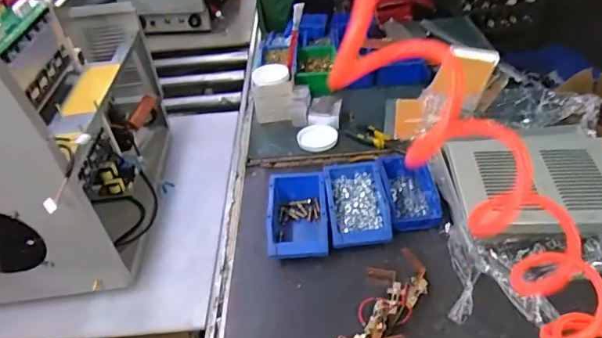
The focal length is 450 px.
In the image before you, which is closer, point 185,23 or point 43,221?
point 43,221

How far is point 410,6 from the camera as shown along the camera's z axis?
2.432 meters

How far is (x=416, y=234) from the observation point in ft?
2.810

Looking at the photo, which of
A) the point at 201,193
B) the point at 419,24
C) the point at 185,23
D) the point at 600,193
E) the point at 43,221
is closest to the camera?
the point at 43,221

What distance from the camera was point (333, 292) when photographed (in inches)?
31.75

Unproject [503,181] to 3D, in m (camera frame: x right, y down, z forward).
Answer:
(0.381, 0.023, 0.841)

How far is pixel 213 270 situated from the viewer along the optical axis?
2.861 ft

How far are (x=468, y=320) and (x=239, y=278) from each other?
0.408m

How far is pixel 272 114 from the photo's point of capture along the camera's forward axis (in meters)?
1.206

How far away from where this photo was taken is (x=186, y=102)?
1304 millimetres

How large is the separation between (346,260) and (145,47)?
708mm

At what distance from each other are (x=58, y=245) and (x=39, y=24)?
394 mm

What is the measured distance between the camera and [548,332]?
408mm

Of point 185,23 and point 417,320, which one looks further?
point 185,23

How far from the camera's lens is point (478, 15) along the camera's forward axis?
2628 millimetres

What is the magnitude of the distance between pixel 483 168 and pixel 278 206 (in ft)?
1.361

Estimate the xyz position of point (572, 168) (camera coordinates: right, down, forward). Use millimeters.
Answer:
(530, -1, 869)

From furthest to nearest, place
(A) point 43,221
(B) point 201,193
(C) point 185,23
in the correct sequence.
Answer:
1. (C) point 185,23
2. (B) point 201,193
3. (A) point 43,221

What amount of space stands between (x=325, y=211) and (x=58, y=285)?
481 mm

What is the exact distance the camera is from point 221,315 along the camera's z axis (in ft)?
2.610

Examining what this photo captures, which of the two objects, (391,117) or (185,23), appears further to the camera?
(185,23)

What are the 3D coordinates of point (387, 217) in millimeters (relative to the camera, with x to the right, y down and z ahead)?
(165, 92, 862)

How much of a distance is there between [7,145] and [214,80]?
0.912 meters
